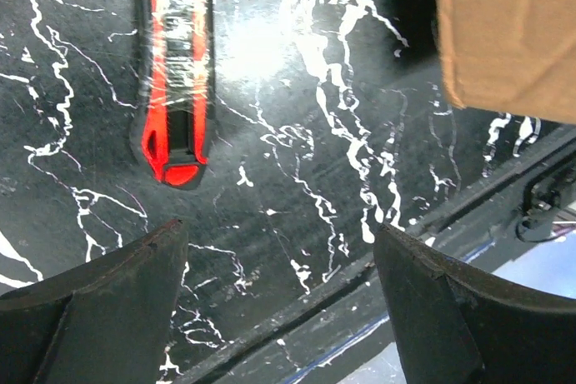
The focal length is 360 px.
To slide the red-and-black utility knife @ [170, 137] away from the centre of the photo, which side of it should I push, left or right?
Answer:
Right
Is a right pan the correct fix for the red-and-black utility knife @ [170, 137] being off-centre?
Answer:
No
